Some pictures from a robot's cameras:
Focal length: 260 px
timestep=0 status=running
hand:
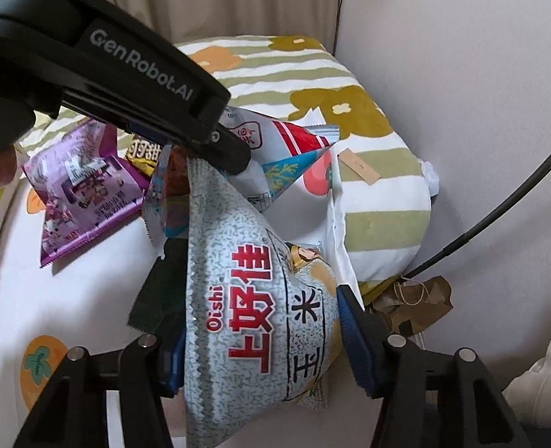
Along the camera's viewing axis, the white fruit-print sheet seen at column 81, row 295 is 162mm out.
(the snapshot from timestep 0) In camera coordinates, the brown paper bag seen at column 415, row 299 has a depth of 557mm.
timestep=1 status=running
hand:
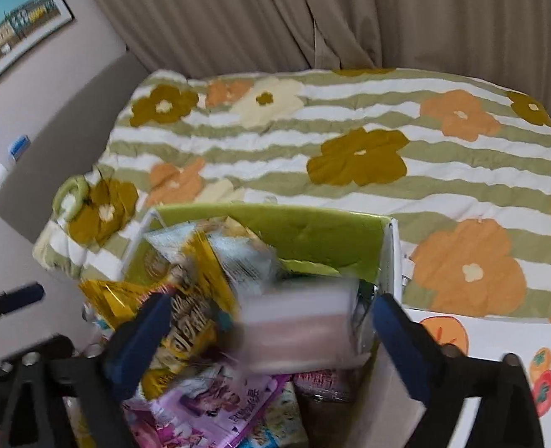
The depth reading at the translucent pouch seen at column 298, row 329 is 158mm.
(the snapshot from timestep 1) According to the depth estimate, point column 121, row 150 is 773mm from the camera.
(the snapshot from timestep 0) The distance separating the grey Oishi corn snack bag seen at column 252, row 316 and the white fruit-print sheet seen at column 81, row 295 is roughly 181mm.
